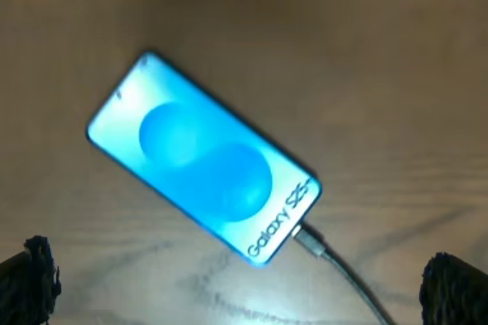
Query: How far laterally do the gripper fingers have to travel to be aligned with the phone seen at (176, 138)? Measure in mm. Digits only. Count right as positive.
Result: -41
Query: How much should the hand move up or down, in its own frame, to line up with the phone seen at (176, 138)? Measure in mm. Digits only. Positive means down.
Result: 57
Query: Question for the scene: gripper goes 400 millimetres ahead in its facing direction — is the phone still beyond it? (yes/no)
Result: no
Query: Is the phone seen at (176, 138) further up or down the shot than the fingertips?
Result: up
